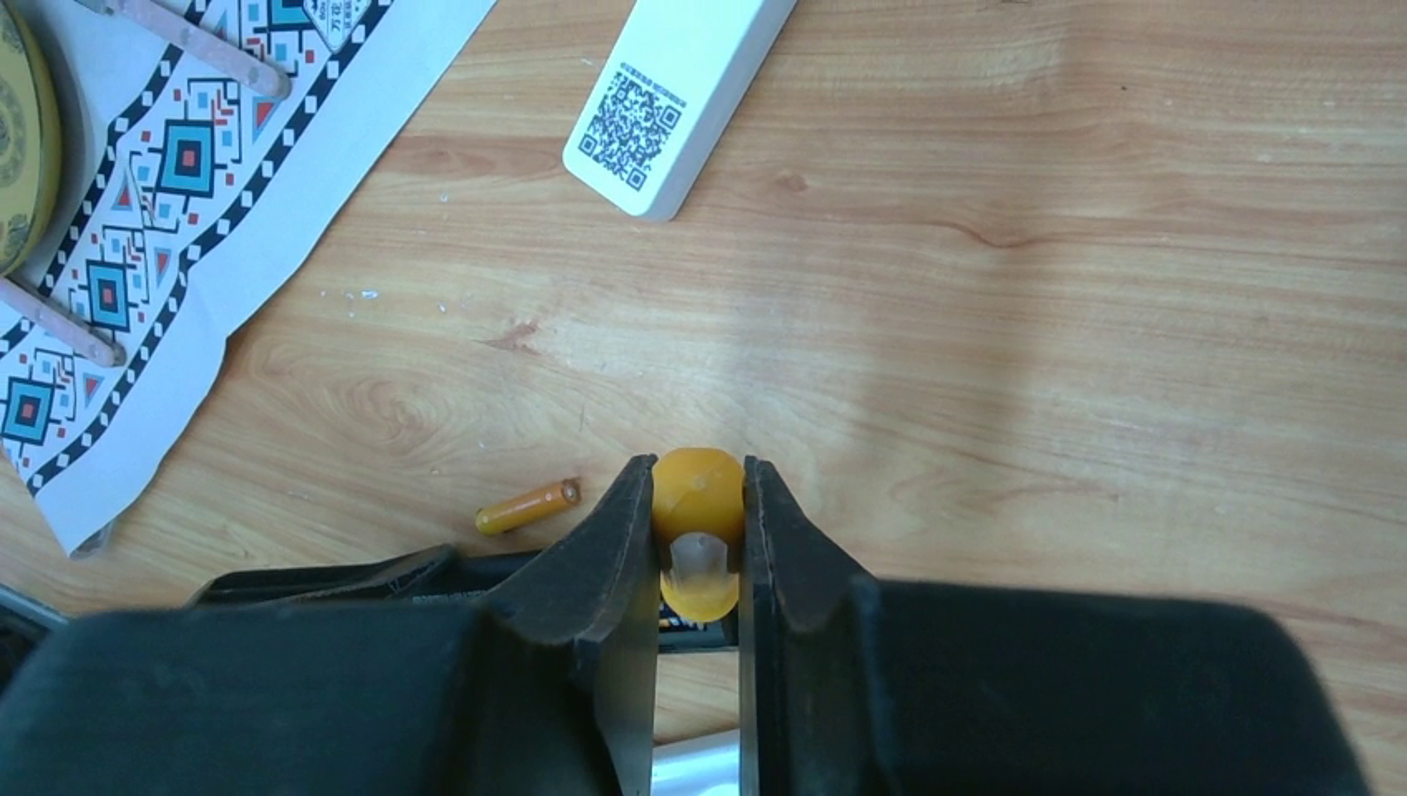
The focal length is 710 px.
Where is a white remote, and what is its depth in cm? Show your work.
Location: (696, 42)
Opposite edges: (613, 51), (730, 117)
Size in pixels = sqrt((730 - 613)^2 + (117 - 51)^2) = 134 px
Actual size ≈ 3.8 cm
Distance = focal length * actual size / size in pixels = 710 * 3.8 / 134 = 20.1 cm
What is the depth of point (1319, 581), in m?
0.167
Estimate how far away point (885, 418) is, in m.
0.205
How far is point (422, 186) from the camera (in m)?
0.265
